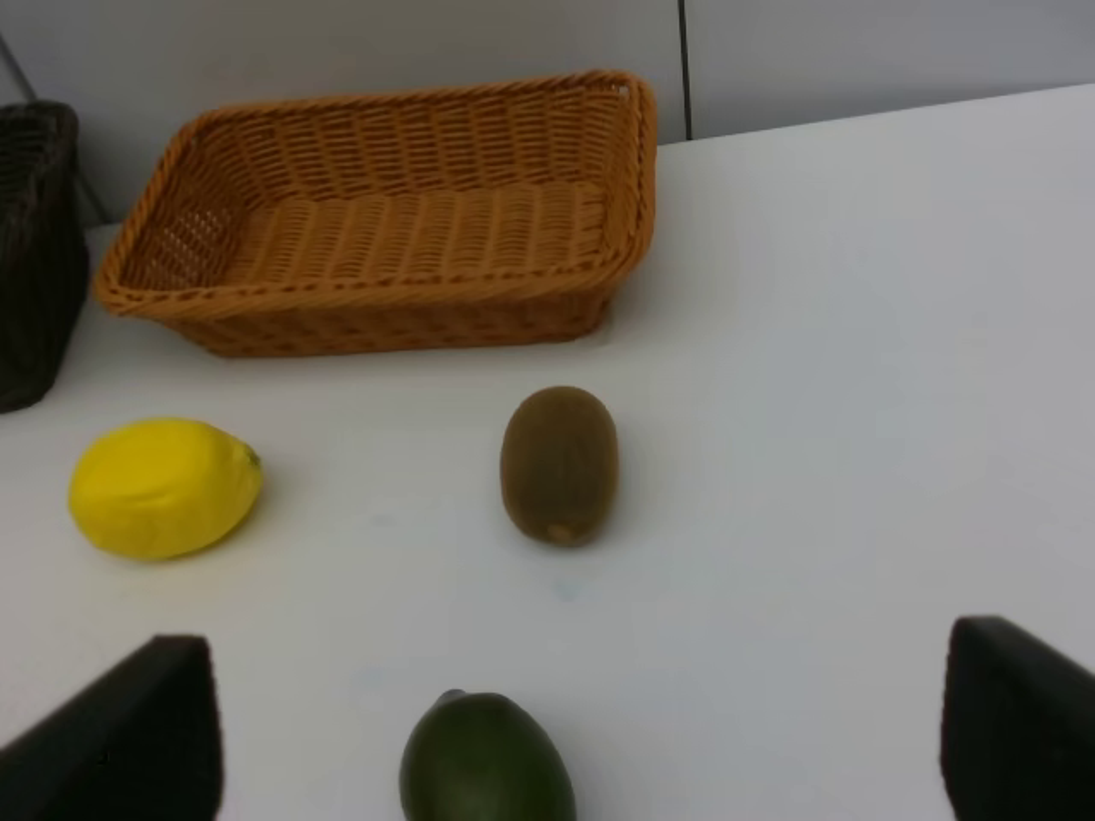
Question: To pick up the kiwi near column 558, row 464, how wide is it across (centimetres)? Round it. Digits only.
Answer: 5

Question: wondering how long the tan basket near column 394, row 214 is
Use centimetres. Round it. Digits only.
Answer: 29

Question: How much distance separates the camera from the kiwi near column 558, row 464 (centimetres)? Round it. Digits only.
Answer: 44

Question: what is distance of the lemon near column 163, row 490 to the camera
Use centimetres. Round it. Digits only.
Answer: 45

